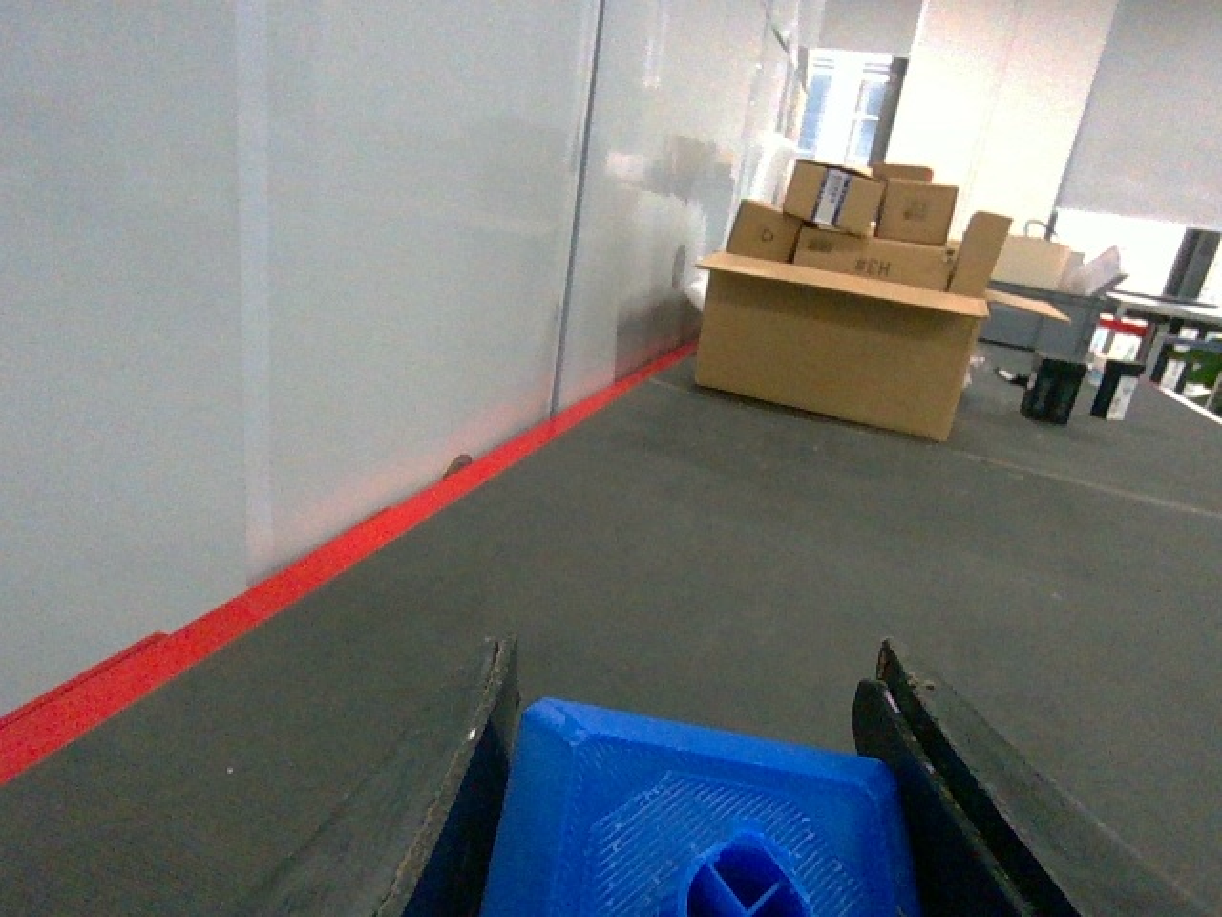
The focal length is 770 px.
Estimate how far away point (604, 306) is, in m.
1.294
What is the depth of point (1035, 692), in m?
0.627
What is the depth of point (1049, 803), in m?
0.070
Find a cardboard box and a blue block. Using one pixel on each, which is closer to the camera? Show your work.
Cardboard box: pixel (829, 195), depth ≈ 129.7 cm
Blue block: pixel (642, 816), depth ≈ 7.0 cm
Compare the depths: 7.0 < 129.7
Closer to the camera: blue block
